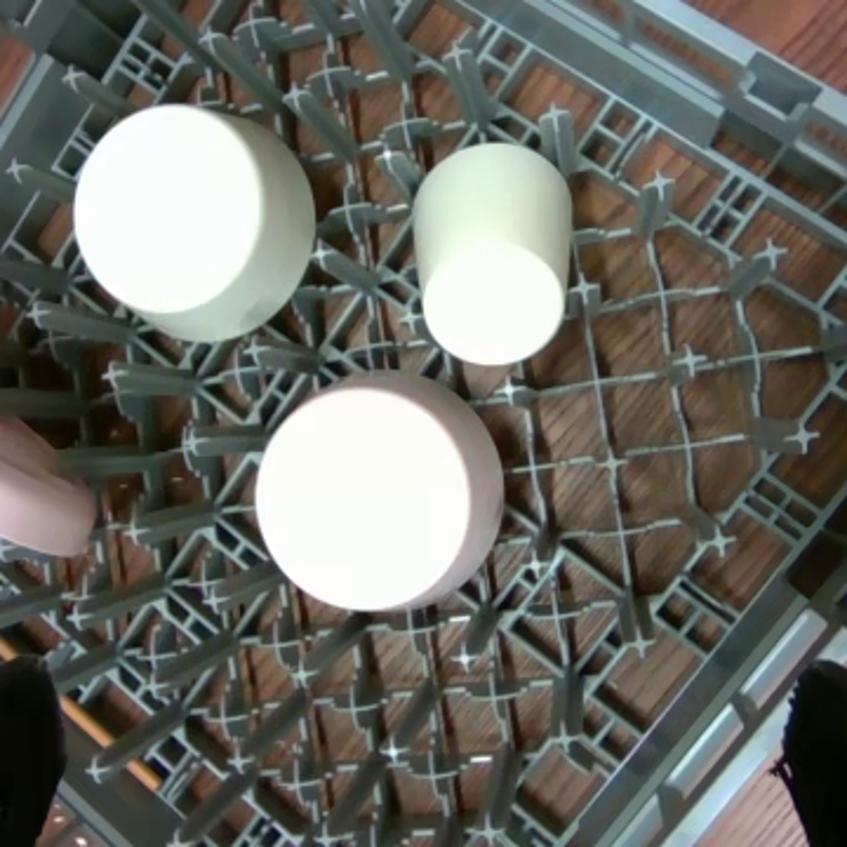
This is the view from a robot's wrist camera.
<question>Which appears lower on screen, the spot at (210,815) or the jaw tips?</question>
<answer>the spot at (210,815)</answer>
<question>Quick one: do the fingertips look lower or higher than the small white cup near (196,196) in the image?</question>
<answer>lower</answer>
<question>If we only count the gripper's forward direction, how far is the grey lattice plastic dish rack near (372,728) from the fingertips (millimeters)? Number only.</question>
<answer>234</answer>
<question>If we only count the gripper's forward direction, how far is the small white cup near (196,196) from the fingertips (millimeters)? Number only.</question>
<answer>293</answer>
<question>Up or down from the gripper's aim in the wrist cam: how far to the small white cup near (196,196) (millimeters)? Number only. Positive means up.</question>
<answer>+19</answer>
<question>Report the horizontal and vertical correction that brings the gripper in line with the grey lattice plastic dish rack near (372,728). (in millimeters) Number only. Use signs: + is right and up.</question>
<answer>-28, -251</answer>
